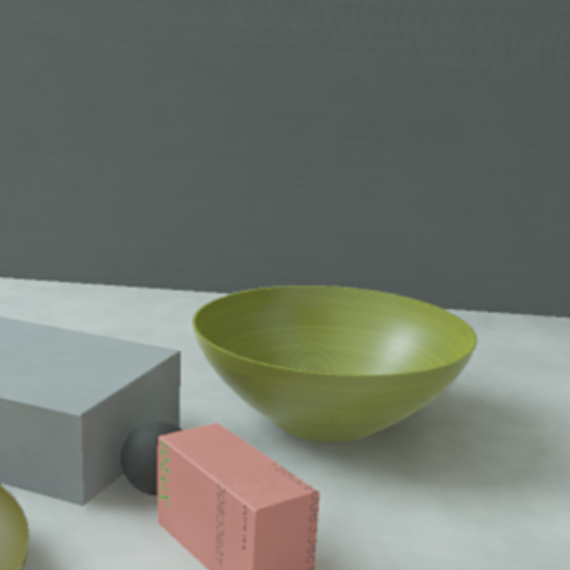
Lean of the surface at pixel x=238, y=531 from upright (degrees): 0
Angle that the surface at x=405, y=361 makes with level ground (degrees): 47
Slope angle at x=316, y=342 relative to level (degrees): 47
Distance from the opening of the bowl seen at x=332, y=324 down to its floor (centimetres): 6.2
